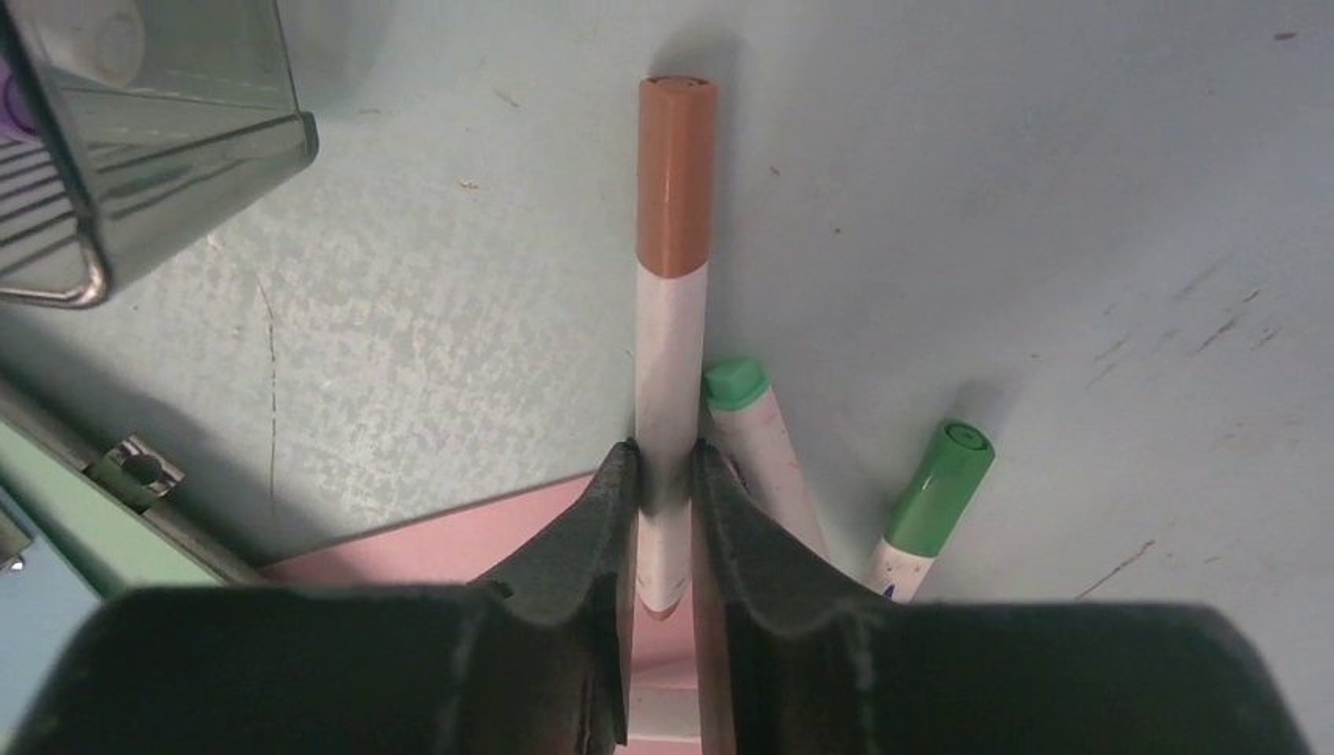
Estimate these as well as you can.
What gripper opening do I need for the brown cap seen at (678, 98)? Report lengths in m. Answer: Approximately 0.012 m.
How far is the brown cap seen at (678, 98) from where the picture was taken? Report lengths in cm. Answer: It's roughly 10.1 cm from the lens.
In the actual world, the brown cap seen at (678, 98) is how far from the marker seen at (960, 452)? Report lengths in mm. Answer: Around 89 mm.
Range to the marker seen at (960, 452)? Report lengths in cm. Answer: The camera is 13.8 cm from the marker seen at (960, 452).
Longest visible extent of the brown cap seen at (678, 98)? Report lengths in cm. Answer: Best guess, 3.2 cm.
